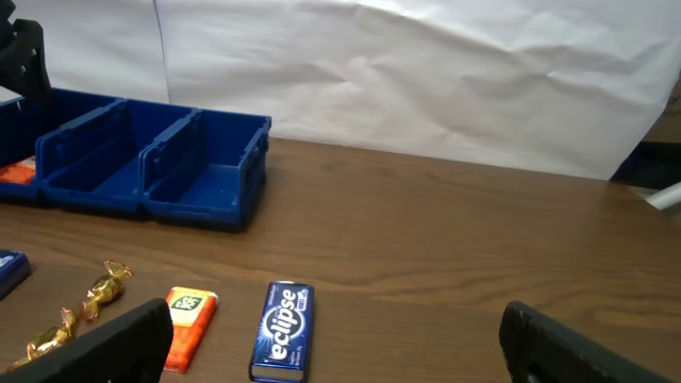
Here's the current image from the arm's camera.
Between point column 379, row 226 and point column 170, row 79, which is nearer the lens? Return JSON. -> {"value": "point column 379, row 226"}
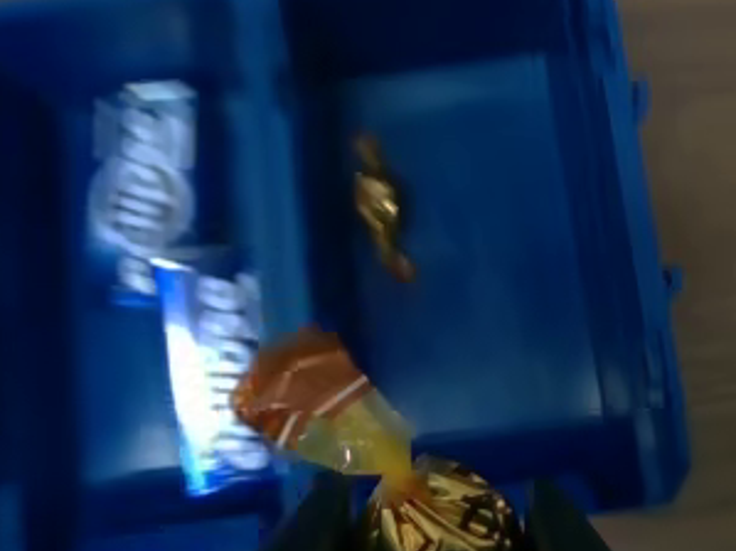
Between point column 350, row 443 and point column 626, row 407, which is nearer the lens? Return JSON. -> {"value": "point column 350, row 443"}
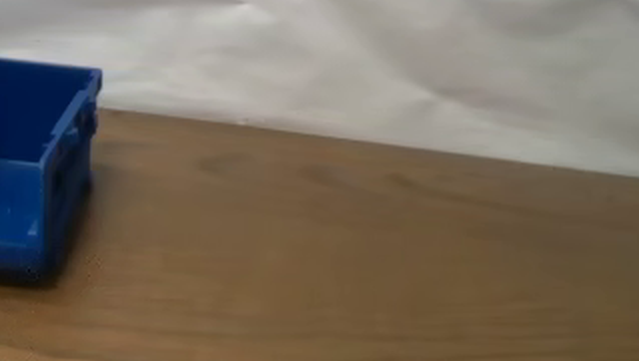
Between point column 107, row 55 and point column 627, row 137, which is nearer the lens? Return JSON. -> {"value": "point column 107, row 55"}
